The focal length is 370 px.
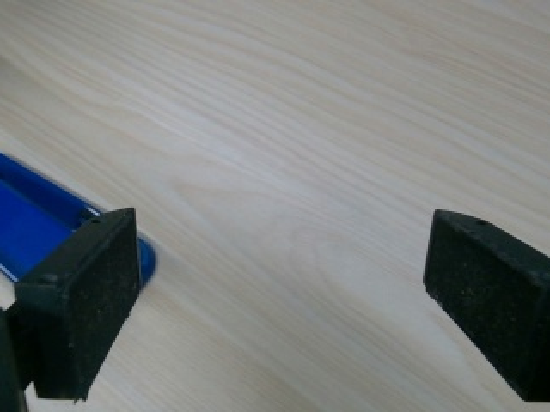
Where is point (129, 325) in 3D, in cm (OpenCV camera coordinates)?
(-7.6, 6.2, 18.9)

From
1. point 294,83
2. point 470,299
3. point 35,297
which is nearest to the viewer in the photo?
point 35,297

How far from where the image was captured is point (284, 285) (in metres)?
0.199

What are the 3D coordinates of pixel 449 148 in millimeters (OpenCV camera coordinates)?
(105, -35, 233)

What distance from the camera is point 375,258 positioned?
0.205 metres

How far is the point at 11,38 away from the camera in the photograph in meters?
0.270

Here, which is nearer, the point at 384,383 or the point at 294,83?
the point at 384,383

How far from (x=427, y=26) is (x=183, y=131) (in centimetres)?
18.8

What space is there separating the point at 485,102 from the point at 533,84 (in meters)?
0.036

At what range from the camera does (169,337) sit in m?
0.187

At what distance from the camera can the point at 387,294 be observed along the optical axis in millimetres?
198

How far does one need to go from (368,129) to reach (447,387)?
14.7cm

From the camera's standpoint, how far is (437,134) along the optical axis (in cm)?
23.6

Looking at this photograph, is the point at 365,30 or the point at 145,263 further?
the point at 365,30

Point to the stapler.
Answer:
[7, 213]

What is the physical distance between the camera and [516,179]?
0.225 m

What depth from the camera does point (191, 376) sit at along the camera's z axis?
18.1 cm

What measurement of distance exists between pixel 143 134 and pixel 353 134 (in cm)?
13.3
